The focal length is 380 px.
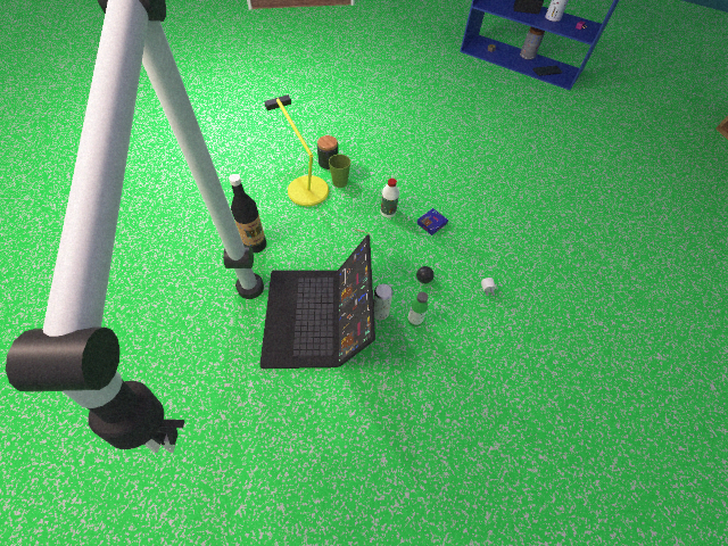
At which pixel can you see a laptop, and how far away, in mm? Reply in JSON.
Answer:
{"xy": [320, 314], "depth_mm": 1162}

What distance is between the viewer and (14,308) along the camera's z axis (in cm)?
114.5

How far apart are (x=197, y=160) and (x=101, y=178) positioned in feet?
1.149

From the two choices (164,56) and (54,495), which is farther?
(54,495)

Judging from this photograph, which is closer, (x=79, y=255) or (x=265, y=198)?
(x=79, y=255)

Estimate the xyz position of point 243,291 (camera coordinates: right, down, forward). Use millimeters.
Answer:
(-366, 57, 1169)

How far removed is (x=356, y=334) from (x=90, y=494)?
0.721 metres

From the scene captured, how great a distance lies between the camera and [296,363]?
1.074m

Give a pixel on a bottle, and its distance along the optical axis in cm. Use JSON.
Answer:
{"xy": [418, 309], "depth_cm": 108.1}

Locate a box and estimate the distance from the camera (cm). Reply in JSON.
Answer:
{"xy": [432, 221], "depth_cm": 137.3}

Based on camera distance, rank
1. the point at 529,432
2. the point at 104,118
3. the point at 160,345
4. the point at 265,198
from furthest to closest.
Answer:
the point at 265,198, the point at 160,345, the point at 529,432, the point at 104,118

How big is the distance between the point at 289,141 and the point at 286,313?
0.828 meters

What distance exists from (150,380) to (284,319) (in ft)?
1.285

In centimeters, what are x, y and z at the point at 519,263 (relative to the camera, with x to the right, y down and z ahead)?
(53.3, -3.3, 131.5)

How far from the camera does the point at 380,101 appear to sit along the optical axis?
1.814 m

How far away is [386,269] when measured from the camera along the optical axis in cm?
128.0

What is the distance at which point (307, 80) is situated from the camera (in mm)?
1891

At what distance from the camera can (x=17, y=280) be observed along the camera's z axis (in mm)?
1199

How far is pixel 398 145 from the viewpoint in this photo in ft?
5.386

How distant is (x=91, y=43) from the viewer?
2000 millimetres

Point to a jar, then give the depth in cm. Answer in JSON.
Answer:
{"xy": [327, 150], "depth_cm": 146.1}
